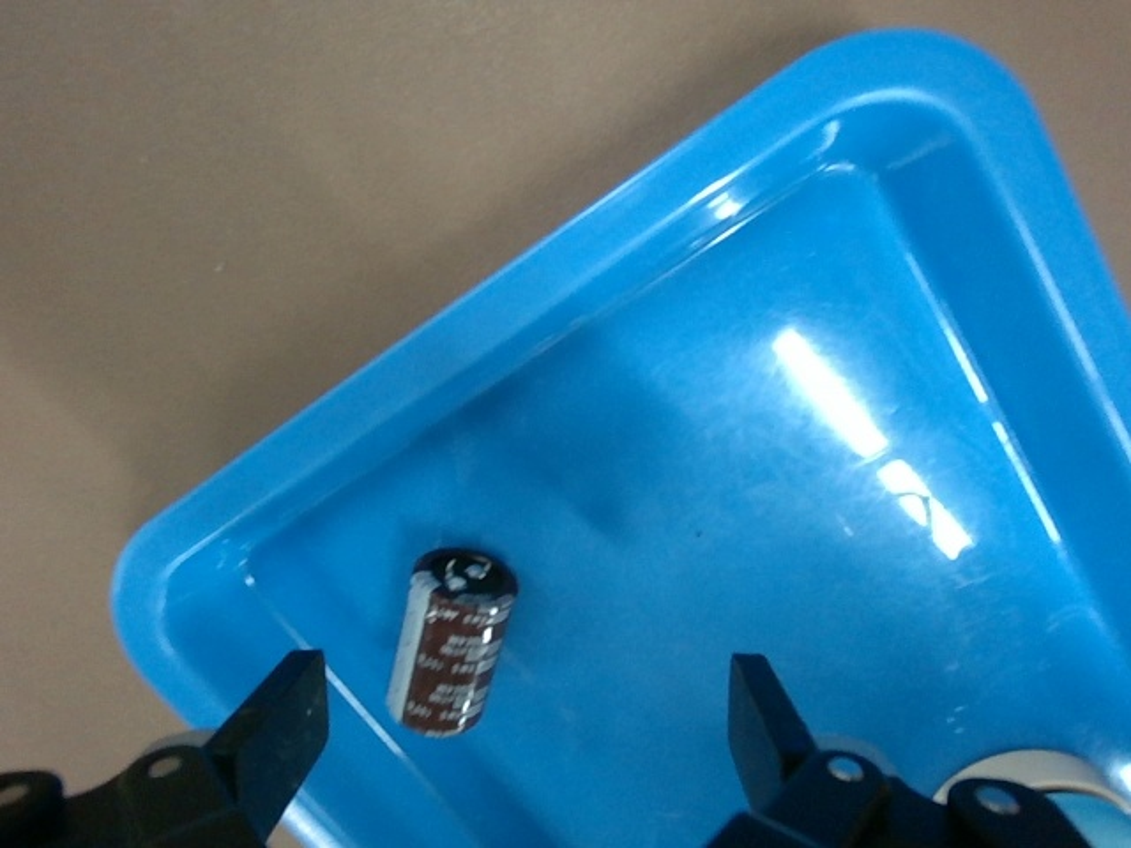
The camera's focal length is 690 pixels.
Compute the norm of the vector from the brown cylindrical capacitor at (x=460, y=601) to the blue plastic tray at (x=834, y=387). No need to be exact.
Around 12 cm.

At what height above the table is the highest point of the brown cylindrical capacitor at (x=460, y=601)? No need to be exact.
Around 3 cm.

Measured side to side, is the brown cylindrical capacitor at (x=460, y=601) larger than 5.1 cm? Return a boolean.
False

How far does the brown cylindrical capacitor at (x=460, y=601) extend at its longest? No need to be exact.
Around 5 cm.

